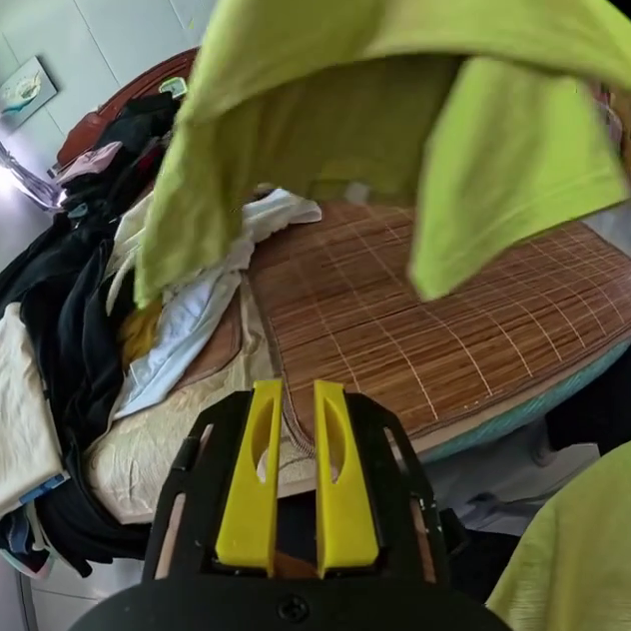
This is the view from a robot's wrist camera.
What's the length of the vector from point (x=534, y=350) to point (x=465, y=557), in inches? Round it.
approx 11 inches
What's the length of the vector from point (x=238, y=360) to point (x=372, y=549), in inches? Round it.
approx 15 inches
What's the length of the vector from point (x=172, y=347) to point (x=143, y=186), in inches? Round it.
approx 49 inches
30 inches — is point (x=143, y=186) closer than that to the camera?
No.
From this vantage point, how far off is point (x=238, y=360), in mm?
Around 403 millimetres.
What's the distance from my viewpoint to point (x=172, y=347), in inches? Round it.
Approximately 18 inches.
